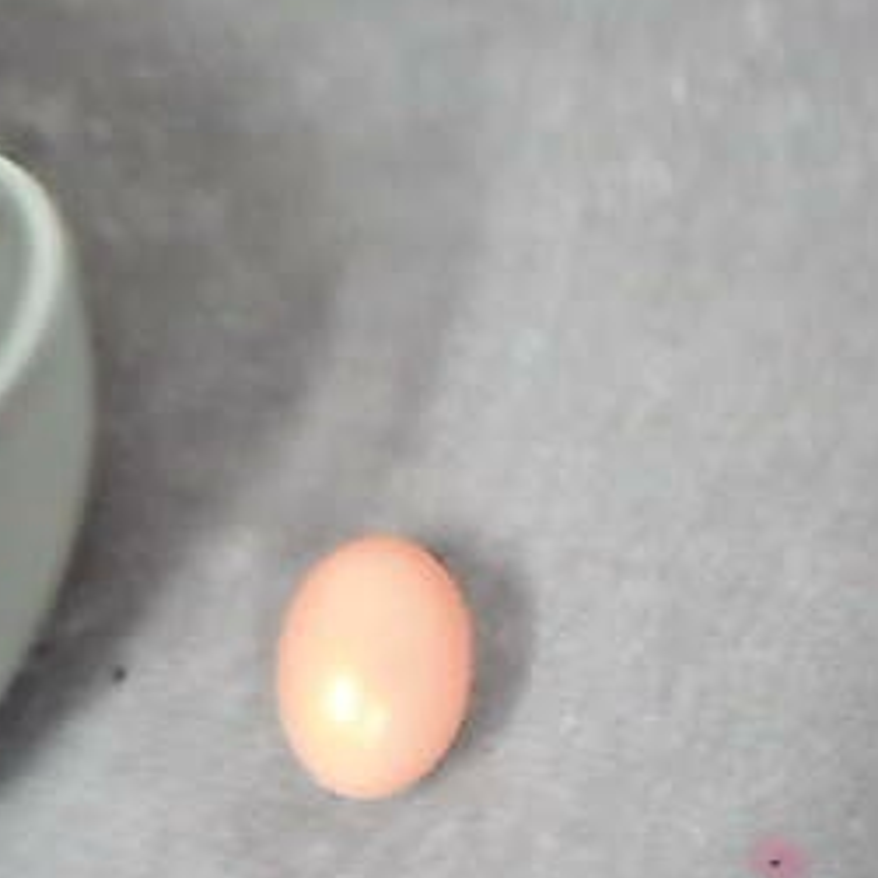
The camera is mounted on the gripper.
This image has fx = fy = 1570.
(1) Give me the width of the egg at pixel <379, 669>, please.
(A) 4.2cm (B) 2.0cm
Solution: (A)
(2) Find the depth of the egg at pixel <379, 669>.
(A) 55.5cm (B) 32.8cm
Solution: (B)
